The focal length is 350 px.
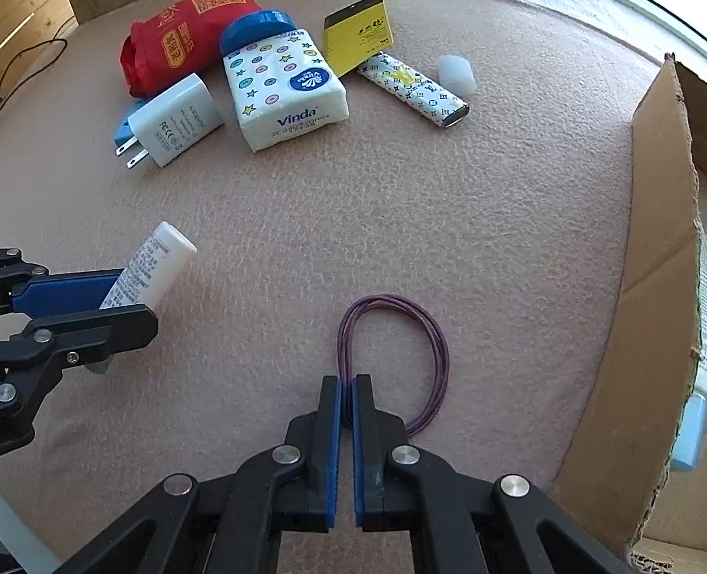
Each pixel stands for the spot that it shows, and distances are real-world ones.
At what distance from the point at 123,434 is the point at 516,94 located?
11.58 inches

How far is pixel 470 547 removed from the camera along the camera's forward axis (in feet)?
0.15

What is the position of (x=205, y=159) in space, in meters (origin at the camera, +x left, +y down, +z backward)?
(0.085, -0.074, -0.179)

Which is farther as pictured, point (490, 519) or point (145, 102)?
point (145, 102)

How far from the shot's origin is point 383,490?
69 mm

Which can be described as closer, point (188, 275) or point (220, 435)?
point (220, 435)

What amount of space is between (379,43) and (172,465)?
0.26m

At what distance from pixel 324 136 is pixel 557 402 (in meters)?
0.17

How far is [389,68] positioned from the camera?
181 mm

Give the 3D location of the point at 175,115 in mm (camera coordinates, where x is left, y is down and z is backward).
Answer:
(105, -103, -170)

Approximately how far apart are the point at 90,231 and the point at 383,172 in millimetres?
183

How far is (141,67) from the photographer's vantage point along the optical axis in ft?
0.60

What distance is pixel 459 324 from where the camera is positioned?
5.46 inches

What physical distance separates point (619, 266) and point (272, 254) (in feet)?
0.56

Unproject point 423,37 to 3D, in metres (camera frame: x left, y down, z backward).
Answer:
(-0.052, -0.181, -0.203)

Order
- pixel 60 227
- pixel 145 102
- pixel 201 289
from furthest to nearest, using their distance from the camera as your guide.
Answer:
pixel 145 102 → pixel 60 227 → pixel 201 289

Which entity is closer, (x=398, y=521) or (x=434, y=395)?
(x=398, y=521)

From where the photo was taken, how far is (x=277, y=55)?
173mm

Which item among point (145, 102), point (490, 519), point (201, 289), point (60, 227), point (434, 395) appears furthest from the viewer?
point (145, 102)

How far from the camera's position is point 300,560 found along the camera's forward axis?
0.366 feet

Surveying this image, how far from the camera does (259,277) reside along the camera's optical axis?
15.2cm

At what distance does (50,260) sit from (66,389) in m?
0.09

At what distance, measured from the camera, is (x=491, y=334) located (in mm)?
136
